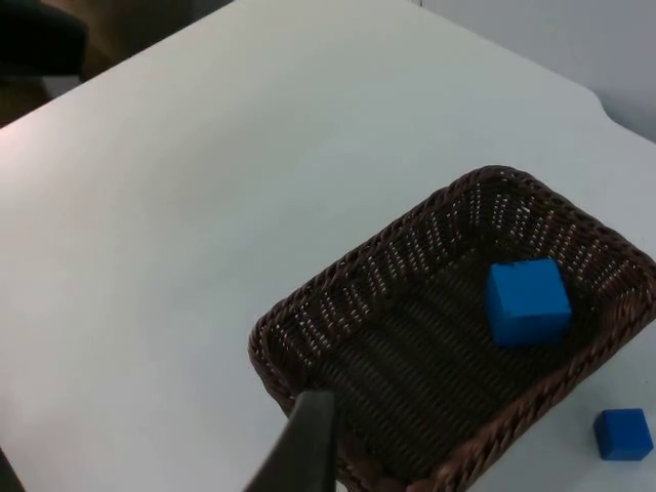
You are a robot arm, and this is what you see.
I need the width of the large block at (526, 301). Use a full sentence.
The estimated width of the large block at (526, 301) is 6.4 cm.

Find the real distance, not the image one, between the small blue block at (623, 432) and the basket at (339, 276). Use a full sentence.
Going straight from the small blue block at (623, 432) to the basket at (339, 276) covers 23.7 cm.

